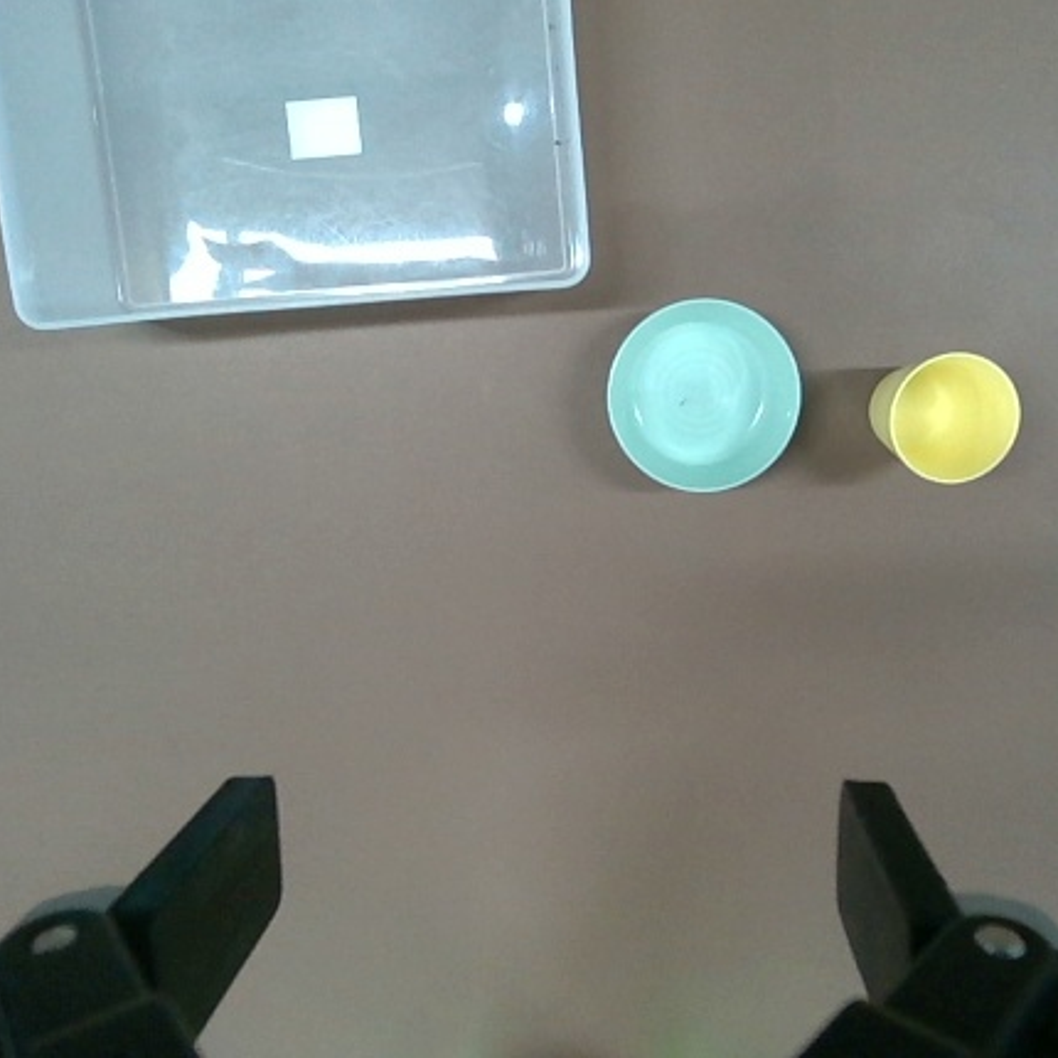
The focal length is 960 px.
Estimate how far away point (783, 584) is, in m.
0.65
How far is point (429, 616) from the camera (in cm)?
65.0
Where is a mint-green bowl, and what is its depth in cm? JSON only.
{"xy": [704, 394], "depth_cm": 63.2}
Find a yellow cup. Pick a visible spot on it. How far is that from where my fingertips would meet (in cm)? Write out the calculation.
Where the fingertips would meet: pixel (558, 838), depth ≈ 16.4 cm
Yellow cup: pixel (953, 419), depth ≈ 62.2 cm
Ahead = object depth − fingertip depth = 62.2 − 16.4 = 45.8 cm
Right of the fingertips ≈ 22.9 cm
Down from the fingertips ≈ -10.0 cm
Straight-line distance = √(ahead² + right² + down²) = √(45.8² + 22.9² + (-10.0)²) = 52.2 cm
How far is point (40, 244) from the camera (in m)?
0.54
